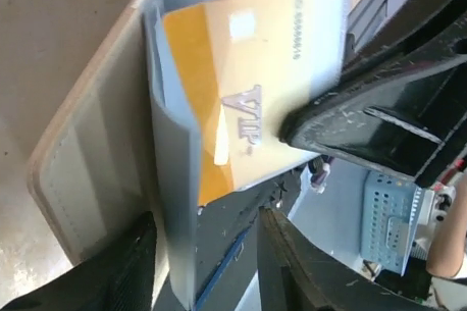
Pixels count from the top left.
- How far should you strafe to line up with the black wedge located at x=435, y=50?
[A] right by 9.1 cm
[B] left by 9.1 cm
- A
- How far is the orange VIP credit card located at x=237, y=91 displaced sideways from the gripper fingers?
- right by 0.9 cm
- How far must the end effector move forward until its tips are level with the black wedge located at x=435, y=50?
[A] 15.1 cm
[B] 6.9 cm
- B
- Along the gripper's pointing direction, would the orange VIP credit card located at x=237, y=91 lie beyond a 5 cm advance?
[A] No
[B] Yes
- A
